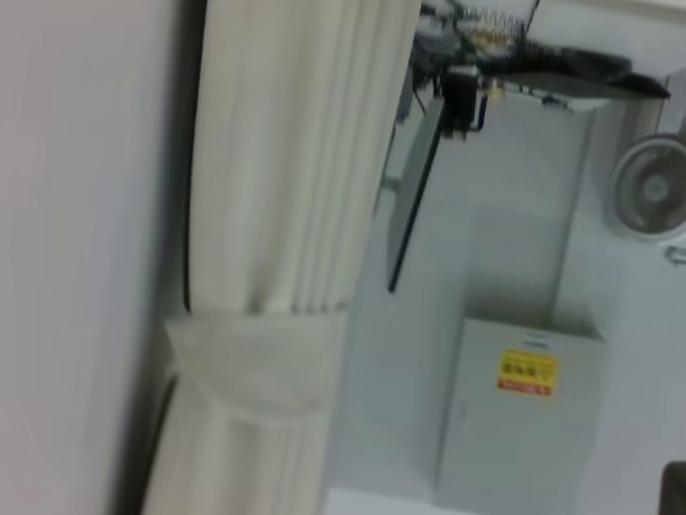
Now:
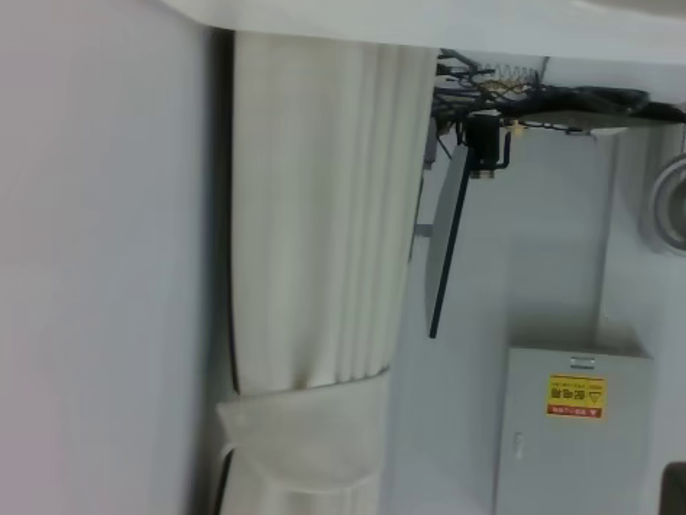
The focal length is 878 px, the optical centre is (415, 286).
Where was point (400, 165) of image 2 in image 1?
[379, 87]
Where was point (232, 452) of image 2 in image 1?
[177, 374]
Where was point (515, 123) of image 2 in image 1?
[494, 85]
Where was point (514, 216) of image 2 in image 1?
[481, 187]
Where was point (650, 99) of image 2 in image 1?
[632, 69]
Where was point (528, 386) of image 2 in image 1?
[481, 359]
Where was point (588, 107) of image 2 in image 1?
[570, 71]
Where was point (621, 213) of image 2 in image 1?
[588, 193]
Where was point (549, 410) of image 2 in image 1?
[499, 384]
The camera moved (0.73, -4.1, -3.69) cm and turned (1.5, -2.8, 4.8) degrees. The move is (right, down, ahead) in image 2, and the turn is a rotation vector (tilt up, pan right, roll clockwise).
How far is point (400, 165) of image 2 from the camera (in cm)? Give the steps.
Match in image 1: (379, 87)
Lens distortion: small
Corrected for the turn = (379, 87) rotated by (-1.5, 2.8, -4.8) degrees = (407, 113)
Shift in y = 113 - 165 = -52 px
Pixels from centre = 113 - 286 = -173 px
Depth = (focal length × move down - pixels from centre × move ahead) / shift = (878 × (-4.1) - (-173) × (-3.69)) / (-52) = (-3599.8 - 638.37) / (-52) = -4238.17 / (-52) = 81.5 cm
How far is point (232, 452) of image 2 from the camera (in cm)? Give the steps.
Match in image 1: (177, 374)
Lens distortion: small
Corrected for the turn = (177, 374) rotated by (-1.5, 2.8, -4.8) degrees = (231, 414)
Shift in y = 414 - 452 = -38 px
Pixels from centre = 414 - 286 = 128 px
Depth = (focal length × move down - pixels from centre × move ahead) / shift = (878 × (-4.1) - 128 × (-3.69)) / (-38) = (-3599.8 - (-472.32)) / (-38) = -3127.48 / (-38) = 82.3 cm
